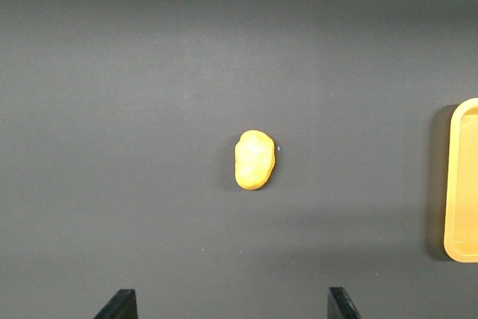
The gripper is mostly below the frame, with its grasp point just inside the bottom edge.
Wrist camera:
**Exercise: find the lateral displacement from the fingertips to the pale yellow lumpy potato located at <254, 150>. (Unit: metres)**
0.010 metres right

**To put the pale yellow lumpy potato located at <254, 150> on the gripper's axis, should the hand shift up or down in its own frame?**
up

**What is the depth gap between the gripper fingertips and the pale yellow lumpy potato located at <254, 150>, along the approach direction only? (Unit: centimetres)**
34.2 centimetres

